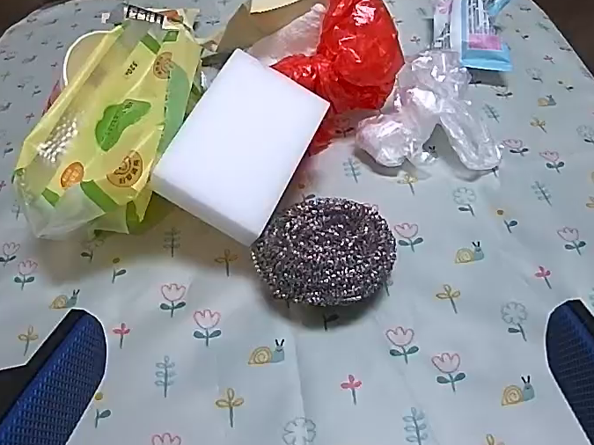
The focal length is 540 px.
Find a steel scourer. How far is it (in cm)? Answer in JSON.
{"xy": [324, 252], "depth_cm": 28.6}
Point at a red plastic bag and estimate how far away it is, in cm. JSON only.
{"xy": [350, 54], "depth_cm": 36.5}
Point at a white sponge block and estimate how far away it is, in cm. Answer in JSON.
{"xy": [240, 147], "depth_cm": 30.1}
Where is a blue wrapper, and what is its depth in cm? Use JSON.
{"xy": [473, 28], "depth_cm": 45.8}
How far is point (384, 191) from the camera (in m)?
0.367
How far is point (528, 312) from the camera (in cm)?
28.6
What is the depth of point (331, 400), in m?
0.253
